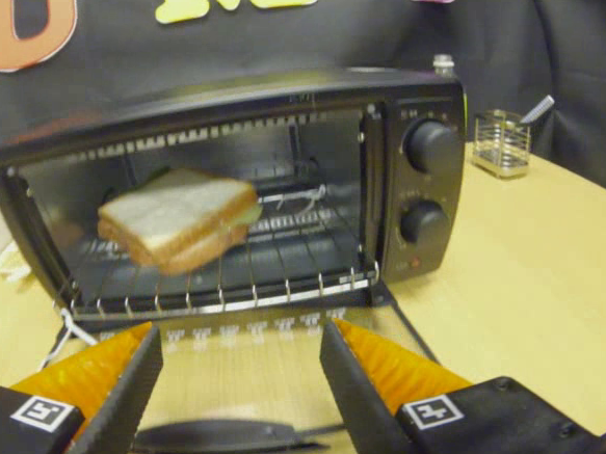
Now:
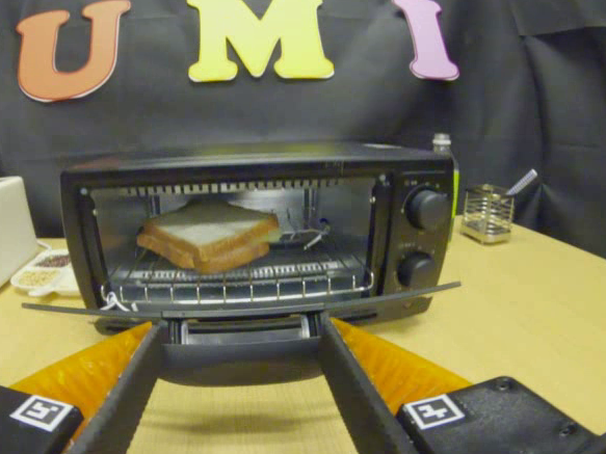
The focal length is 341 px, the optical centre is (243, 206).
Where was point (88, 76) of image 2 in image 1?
[51, 37]
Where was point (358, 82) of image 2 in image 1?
[345, 6]
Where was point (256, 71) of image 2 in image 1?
[230, 4]
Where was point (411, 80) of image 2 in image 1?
[404, 2]
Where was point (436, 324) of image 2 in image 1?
[449, 284]
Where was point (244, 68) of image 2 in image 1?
[216, 2]
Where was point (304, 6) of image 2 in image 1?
out of view
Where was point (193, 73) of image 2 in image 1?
[161, 14]
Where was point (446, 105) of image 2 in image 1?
[445, 28]
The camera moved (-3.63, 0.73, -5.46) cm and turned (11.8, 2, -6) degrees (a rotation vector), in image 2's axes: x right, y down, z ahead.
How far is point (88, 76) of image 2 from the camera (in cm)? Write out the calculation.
In image 1: (51, 37)
Lens distortion: too large to triangulate
Depth: about 69.1 cm
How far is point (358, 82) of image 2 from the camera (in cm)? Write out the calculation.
In image 1: (345, 6)
Lens distortion: too large to triangulate
Depth: about 73.2 cm
